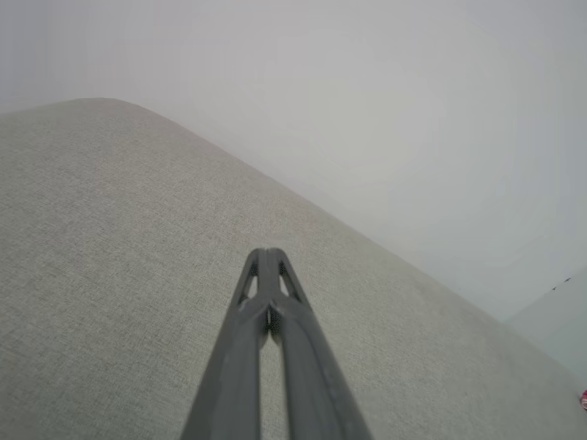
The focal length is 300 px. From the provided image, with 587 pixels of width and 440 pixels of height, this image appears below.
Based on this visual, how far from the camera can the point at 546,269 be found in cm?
73.6

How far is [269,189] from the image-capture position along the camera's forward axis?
0.429 m

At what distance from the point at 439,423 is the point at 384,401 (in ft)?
0.191

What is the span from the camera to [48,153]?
0.259m

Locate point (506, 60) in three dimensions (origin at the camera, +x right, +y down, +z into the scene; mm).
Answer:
(358, -268, 509)

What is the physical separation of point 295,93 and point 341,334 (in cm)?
44.0

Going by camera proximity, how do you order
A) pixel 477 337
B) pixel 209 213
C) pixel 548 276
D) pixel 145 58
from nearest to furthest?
pixel 209 213
pixel 477 337
pixel 145 58
pixel 548 276

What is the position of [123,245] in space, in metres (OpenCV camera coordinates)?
(-0.132, 0.020, 0.224)

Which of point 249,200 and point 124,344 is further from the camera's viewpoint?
point 249,200

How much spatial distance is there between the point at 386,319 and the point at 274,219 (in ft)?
0.551

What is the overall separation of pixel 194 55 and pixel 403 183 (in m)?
0.479

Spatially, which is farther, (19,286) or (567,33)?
(567,33)

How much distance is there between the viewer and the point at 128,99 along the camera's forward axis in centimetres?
56.9

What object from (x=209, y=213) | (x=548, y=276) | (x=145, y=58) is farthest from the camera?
(x=548, y=276)

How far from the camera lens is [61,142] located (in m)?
0.280

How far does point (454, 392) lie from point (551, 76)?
0.544 metres

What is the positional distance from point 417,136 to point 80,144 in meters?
0.549

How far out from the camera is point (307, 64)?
52.6cm

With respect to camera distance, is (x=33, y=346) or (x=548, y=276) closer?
(x=33, y=346)

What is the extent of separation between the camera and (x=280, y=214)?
389 millimetres

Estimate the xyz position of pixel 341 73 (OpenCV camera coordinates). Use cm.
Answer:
(8.5, -26.2, 53.2)

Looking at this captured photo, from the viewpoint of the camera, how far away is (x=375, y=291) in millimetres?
365

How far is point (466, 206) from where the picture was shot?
0.659m
